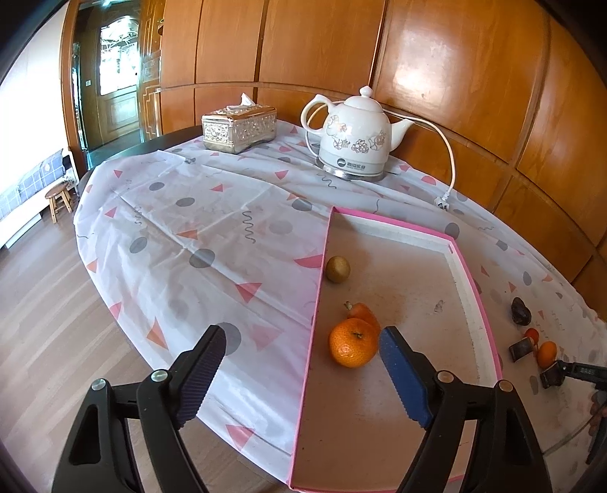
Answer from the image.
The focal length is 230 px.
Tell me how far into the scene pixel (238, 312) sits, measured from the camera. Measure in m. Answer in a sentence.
Looking through the camera, pixel (238, 312) is about 0.202 metres away.
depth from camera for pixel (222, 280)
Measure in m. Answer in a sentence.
The depth of pixel (222, 280) is 0.225 metres.
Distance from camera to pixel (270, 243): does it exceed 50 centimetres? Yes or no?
No.
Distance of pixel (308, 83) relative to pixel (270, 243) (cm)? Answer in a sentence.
The vector from pixel (270, 243) to pixel (308, 83) has a length of 53.2 centimetres.
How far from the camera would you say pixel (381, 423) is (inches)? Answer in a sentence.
From where the picture was taken, pixel (381, 423) is about 5.6 inches away.
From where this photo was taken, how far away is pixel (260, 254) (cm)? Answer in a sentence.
The camera sees pixel (260, 254) at a depth of 26.0 centimetres.
